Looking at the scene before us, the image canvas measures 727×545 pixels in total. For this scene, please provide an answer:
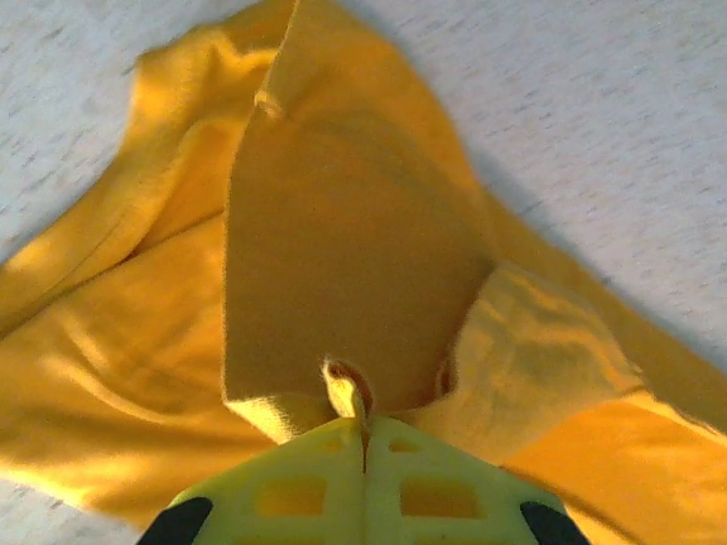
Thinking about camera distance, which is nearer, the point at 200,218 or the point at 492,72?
the point at 200,218

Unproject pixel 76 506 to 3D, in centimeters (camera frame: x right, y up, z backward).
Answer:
(-13.4, -10.9, -22.7)

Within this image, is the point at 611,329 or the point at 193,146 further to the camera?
the point at 611,329

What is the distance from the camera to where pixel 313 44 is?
218 millimetres

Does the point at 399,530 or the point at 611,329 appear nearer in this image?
the point at 399,530

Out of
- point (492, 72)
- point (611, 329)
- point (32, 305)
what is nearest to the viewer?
point (32, 305)

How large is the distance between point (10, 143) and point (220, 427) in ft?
0.511

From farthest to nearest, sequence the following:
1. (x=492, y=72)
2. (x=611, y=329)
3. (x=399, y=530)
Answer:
(x=611, y=329) → (x=492, y=72) → (x=399, y=530)

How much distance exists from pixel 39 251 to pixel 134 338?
0.054 meters

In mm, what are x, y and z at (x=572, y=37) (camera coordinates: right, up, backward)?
(113, 127, -263)

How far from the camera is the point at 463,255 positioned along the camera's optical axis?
0.252m

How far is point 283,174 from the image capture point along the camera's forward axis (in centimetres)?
22.7

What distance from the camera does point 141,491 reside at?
8.94 inches

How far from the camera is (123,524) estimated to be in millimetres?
232

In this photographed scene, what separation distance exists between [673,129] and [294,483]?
0.306m

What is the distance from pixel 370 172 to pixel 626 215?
15.4 centimetres

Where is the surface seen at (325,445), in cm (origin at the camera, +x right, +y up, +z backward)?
(-0.6, -2.8, -8.0)

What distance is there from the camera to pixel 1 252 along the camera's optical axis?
0.690 feet

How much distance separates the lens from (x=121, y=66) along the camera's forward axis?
0.703 ft

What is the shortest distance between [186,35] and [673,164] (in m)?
0.273

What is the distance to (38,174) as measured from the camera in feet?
0.692

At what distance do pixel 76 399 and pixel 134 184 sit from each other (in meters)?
0.097

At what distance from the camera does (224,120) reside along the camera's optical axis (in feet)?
0.713
